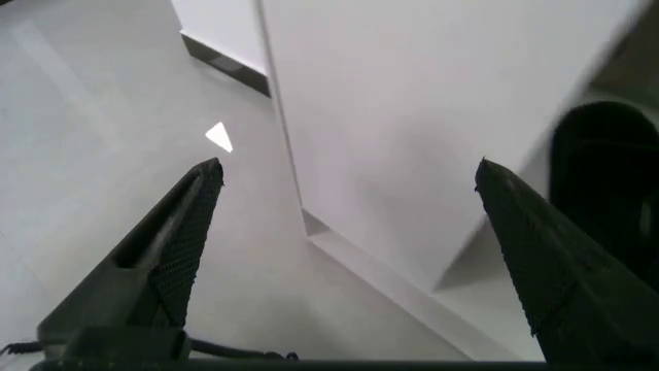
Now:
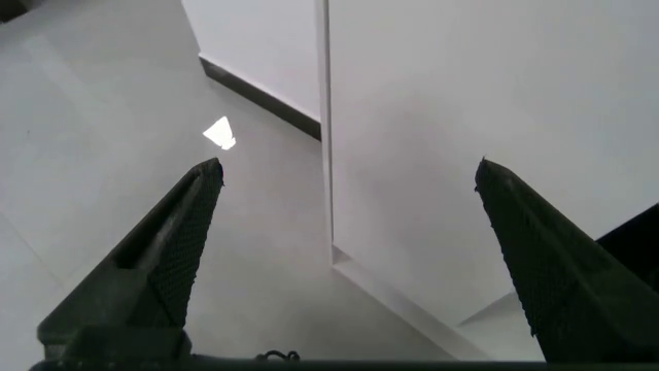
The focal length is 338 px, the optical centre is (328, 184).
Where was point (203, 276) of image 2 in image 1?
hidden
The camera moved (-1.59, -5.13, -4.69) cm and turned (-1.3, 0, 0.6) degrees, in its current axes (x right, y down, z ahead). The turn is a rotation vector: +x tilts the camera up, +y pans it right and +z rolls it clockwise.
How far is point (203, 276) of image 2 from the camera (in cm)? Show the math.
Same point in image 1: hidden, so can't triangulate
Depth: about 61.6 cm
